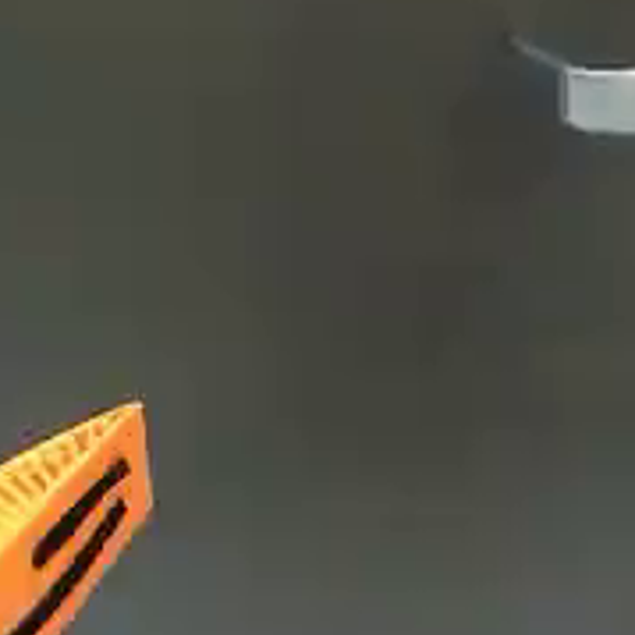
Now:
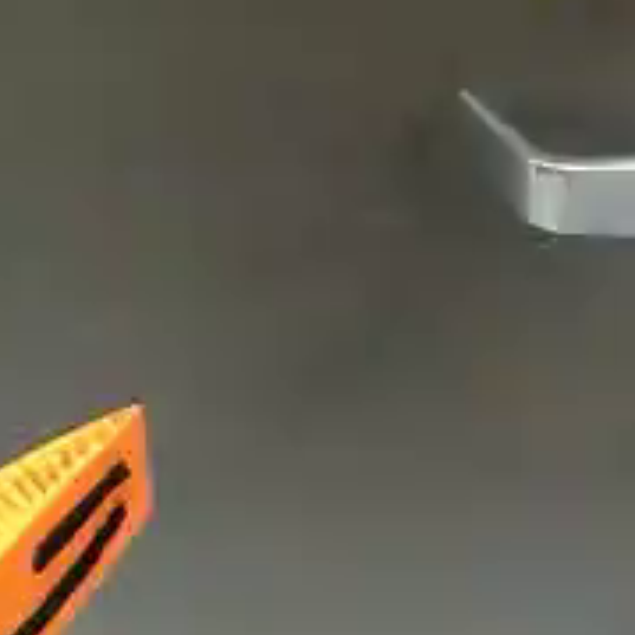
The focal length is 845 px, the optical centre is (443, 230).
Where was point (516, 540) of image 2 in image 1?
[544, 499]
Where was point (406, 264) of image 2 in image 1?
[457, 206]
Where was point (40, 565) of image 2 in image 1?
on the gripper
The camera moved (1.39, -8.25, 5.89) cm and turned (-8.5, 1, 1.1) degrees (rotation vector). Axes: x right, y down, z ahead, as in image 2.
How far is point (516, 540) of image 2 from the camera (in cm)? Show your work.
Same point in image 1: (544, 499)
Lens distortion: small
Corrected for the turn = (544, 499) rotated by (8.5, -1, -1.1) degrees = (530, 364)
Disparity in y = 364 − 540 = -176 px
Pixels from centre = 364 − 230 = 134 px
Depth = (focal length × move down − pixels from centre × move ahead) ÷ disparity = (845 × (-8.25) − 134 × 5.89) ÷ (-176) = (-6971.25 − 789.26) ÷ (-176) = -7760.51 ÷ (-176) = 44.1 cm
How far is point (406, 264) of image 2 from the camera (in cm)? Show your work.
Same point in image 1: (457, 206)
Lens distortion: small
Corrected for the turn = (457, 206) rotated by (8.5, -1, -1.1) degrees = (441, 79)
Disparity in y = 79 − 264 = -185 px
Pixels from centre = 79 − 230 = -151 px
Depth = (focal length × move down − pixels from centre × move ahead) ÷ disparity = (845 × (-8.25) − (-151) × 5.89) ÷ (-185) = (-6971.25 − (-889.39)) ÷ (-185) = -6081.86 ÷ (-185) = 32.9 cm
